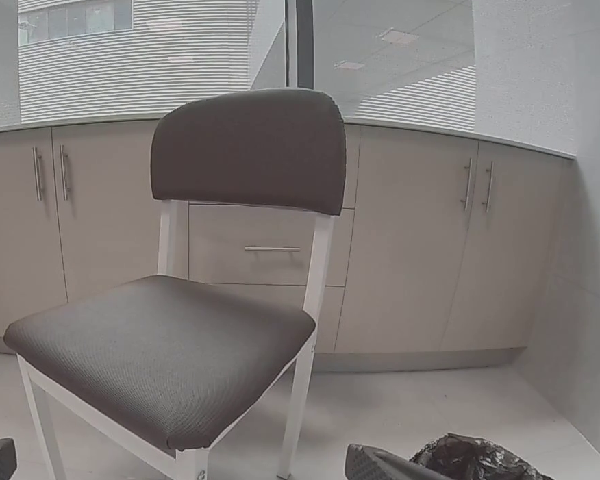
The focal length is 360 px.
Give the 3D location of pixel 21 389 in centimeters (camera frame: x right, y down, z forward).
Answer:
(-82.2, 46.4, 78.8)

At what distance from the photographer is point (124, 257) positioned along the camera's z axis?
2.949ft

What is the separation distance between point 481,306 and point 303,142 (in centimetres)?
93.8

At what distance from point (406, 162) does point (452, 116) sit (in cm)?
76.2

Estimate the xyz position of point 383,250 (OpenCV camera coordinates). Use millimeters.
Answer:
(243, 27, 1061)

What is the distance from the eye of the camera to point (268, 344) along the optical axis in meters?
0.472

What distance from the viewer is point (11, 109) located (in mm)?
1081

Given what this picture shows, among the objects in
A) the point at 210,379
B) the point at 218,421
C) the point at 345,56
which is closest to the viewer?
the point at 218,421

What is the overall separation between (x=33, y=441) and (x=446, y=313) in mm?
1280

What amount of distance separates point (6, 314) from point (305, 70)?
1.376m

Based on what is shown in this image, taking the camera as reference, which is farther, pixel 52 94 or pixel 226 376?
pixel 52 94

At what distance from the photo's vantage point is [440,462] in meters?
0.572

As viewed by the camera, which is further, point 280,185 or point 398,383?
point 398,383

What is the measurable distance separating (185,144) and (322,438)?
800 mm

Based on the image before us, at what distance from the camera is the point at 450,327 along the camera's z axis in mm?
1186

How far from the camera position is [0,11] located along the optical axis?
924mm

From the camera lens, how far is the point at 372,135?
97.3 cm

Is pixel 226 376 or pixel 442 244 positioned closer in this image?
pixel 226 376

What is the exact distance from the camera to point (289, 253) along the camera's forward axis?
3.290ft

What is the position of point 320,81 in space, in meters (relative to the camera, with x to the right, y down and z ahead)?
(0.106, -0.632, 1.415)

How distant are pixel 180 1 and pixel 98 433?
61.87 inches

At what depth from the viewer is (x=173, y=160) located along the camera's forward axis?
0.665 meters

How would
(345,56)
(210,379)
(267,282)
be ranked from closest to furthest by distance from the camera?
(210,379), (267,282), (345,56)
